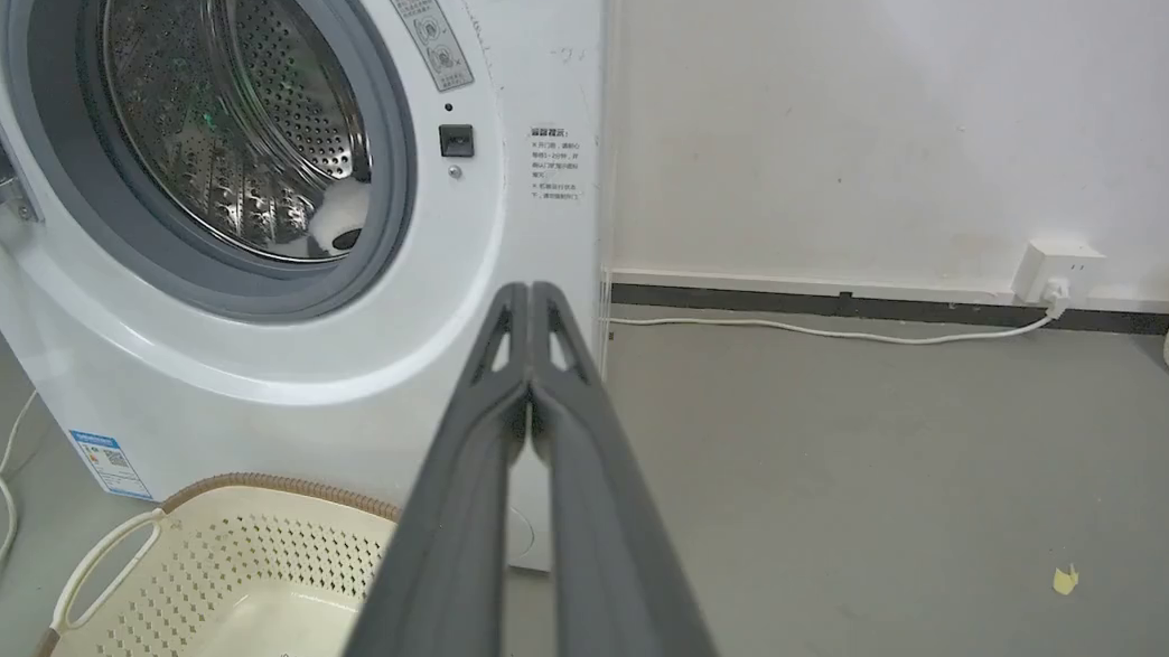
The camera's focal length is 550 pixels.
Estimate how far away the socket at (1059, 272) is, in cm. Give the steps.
True size ≈ 13.0 cm
Edges: (1018, 269), (1099, 276)
Apparent size = √((1099 − 1018)² + (276 − 269)²) = 81 px
Distance = focal length × true size / apparent size = 550 × 13.0 / 81 = 88.3 cm
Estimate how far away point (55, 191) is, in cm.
48.1
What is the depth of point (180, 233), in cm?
55.9
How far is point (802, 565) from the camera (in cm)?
61.3
